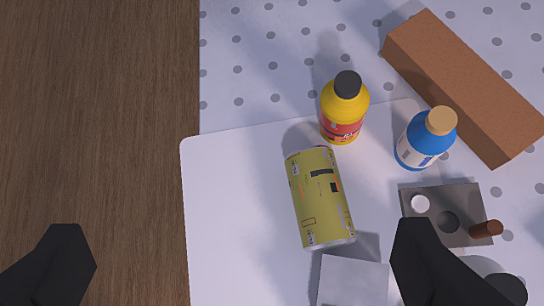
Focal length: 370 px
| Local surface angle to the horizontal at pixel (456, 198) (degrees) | 0 |
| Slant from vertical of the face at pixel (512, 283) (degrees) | 90 |
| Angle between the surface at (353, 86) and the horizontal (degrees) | 1 |
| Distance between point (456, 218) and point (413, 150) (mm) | 113 |
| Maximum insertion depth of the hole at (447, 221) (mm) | 10 |
